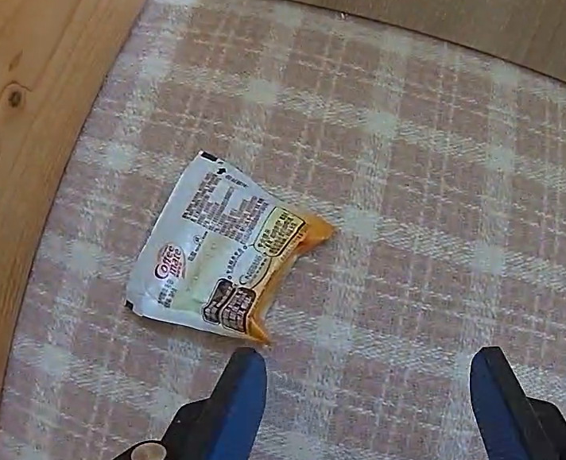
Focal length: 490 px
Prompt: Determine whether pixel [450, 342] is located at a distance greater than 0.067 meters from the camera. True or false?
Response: true

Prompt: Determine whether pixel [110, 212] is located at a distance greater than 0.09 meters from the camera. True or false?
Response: true

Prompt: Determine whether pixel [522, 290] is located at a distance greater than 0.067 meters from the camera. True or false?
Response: true

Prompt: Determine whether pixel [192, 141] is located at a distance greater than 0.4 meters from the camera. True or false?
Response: false

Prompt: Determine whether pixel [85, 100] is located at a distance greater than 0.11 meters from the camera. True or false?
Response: true

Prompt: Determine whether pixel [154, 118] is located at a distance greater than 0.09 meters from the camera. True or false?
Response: true

